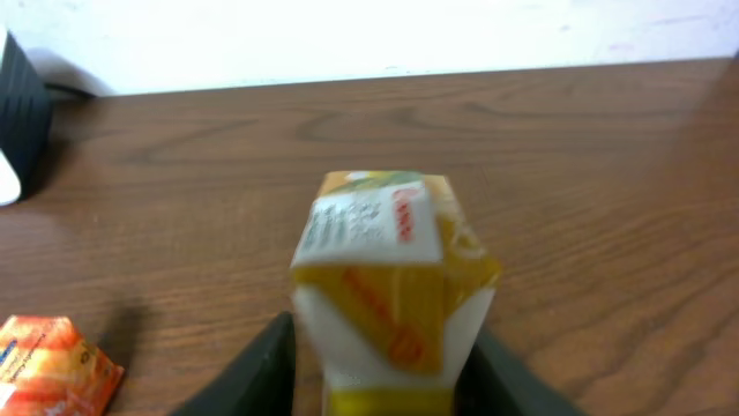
foreground pick, point (587, 340) vs point (473, 197): point (587, 340)
depth to point (639, 102): 39 centimeters
depth of point (133, 335): 20 centimeters
deeper object, point (117, 393) vs point (61, 347): point (117, 393)
distance camera to point (620, 61): 46 centimeters
